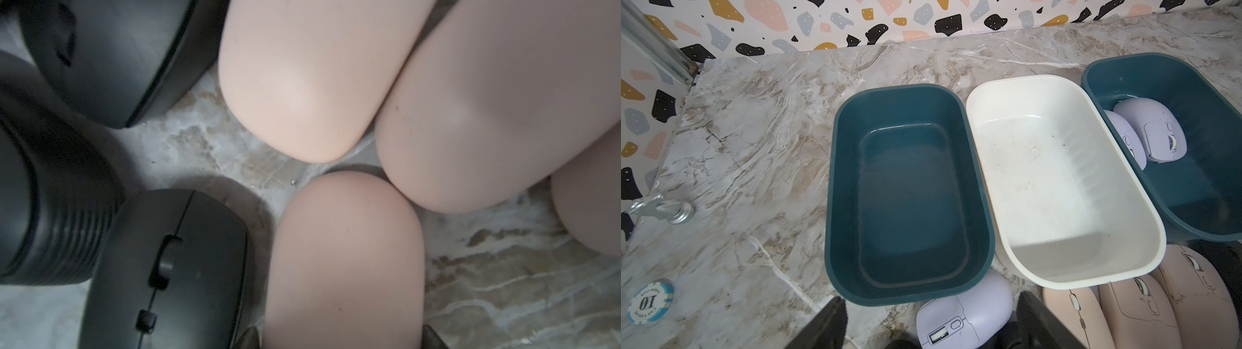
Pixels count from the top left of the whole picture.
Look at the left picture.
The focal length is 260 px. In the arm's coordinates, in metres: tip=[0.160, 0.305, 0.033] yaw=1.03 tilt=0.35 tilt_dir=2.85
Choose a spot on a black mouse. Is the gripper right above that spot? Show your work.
Black mouse: at (161, 296)
Where the gripper would land: (345, 312)
Gap right in the picture ≈ -0.062 m
Gap up in the picture ≈ 0.019 m
Picture right, in the arm's axes = (cos(yaw), sin(yaw)) = (cos(1.03), sin(1.03)) = (0.515, 0.857)
Picture up, in the arm's axes = (-sin(yaw), cos(yaw)) = (-0.857, 0.515)
Move = gap right × picture right + gap up × picture up = -0.062 × (0.515, 0.857) + 0.019 × (-0.857, 0.515) = (-0.048, -0.043) m
Goal = tip + move = (0.160, 0.305) + (-0.048, -0.043) = (0.112, 0.262) m
Length of the move = √((-0.048)² + (-0.043)²) = 0.064 m
Lined up (within 0.02 m)? 0.064 ≥ 0.02, so no
